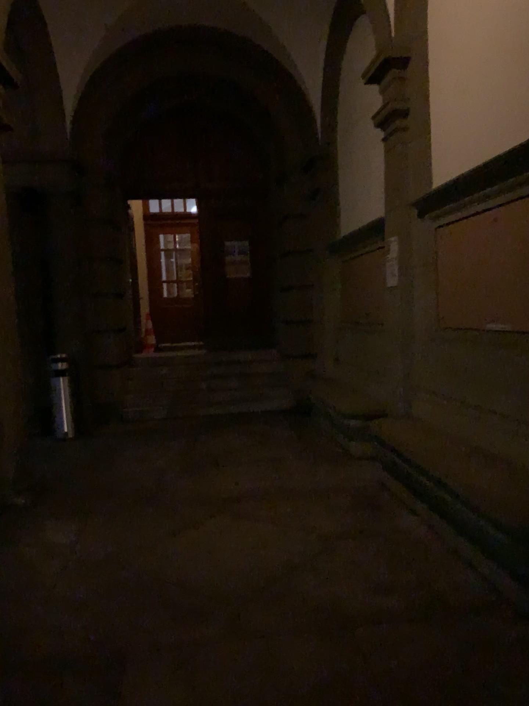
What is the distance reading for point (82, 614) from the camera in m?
2.88

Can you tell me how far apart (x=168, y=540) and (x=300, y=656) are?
4.93ft

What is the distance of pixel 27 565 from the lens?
11.4 ft

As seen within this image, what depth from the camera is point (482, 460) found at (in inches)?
134

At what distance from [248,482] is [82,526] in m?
1.37

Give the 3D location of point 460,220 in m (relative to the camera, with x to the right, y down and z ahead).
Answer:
(1.36, -0.86, 4.09)

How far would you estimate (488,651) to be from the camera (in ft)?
7.94

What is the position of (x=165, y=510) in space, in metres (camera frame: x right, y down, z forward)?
(-0.72, 1.20, 4.30)

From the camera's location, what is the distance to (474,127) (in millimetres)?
3857

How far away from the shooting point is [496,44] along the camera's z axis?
3.53 meters

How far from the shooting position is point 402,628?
8.59ft

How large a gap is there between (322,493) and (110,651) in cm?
221

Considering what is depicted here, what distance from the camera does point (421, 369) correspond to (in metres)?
4.83

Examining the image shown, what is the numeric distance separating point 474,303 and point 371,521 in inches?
63.5

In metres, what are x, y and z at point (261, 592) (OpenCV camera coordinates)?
(-0.01, 1.26, 3.00)

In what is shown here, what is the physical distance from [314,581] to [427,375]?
219cm

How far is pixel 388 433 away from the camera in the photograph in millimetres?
4227

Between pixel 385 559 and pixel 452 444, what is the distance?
96 cm
